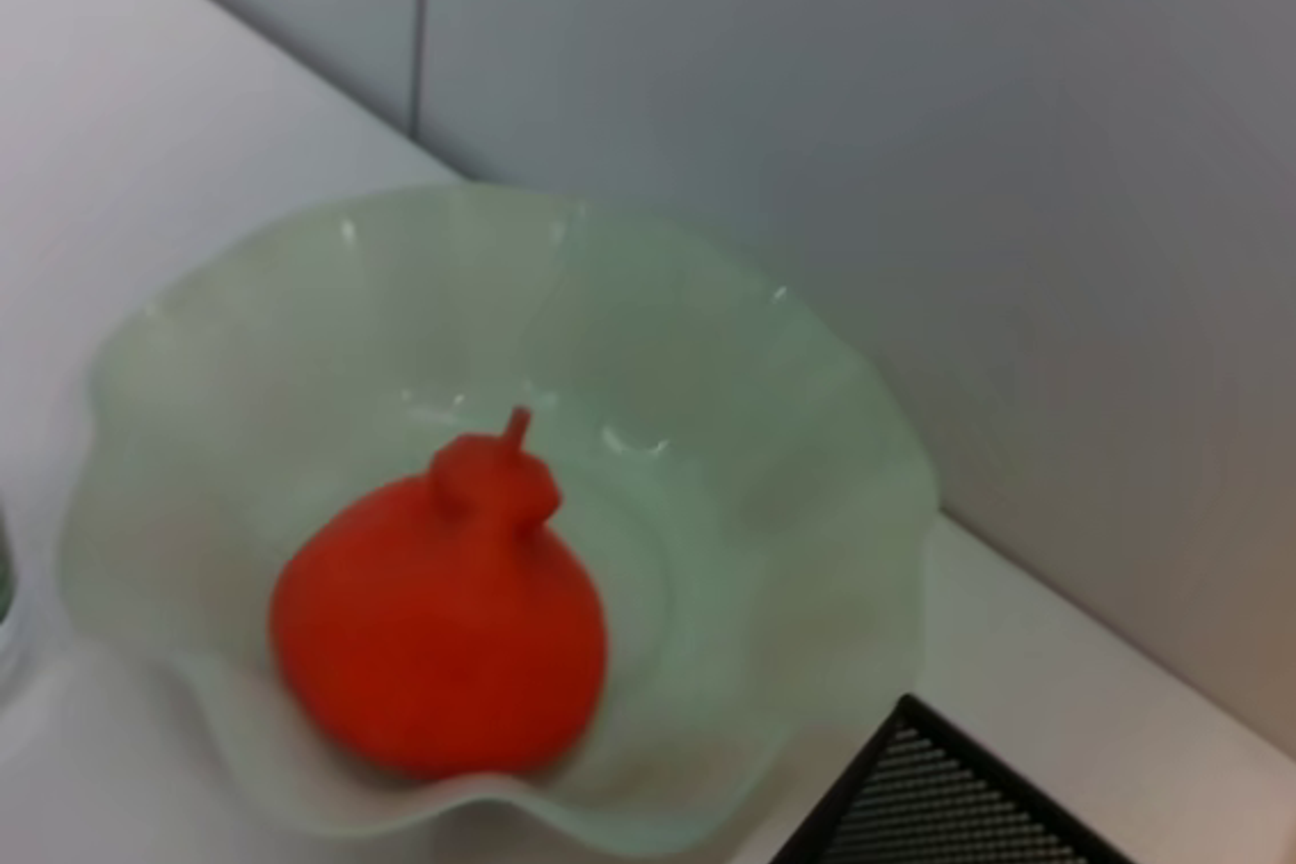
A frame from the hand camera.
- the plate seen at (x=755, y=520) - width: 211 mm
